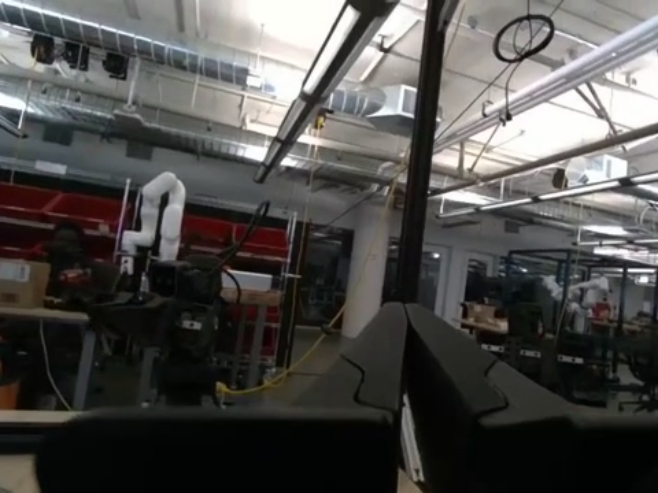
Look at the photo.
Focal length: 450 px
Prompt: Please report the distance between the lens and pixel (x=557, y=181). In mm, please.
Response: I'd say 4036 mm.

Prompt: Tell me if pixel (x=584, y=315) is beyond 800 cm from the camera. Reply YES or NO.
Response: NO.

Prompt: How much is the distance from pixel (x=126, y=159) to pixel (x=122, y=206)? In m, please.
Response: I'd say 1.244 m.

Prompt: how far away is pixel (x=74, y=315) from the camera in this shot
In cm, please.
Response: About 248.2 cm.

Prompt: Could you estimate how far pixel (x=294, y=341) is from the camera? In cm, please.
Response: The depth is 456.4 cm.

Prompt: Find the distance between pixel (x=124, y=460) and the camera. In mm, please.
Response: Around 36 mm.

